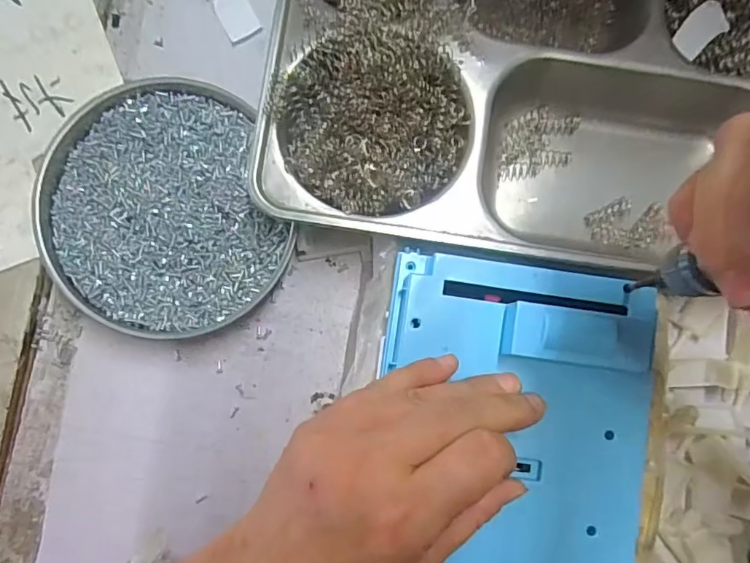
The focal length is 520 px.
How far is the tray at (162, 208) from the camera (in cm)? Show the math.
Edge pixels: (32, 225), (295, 225)
True size: about 14.5 cm
Size in the image = 295 - 32 = 263 px
Distance = focal length * true size / size in the image = 520 * 14.5 / 263 = 28.7 cm
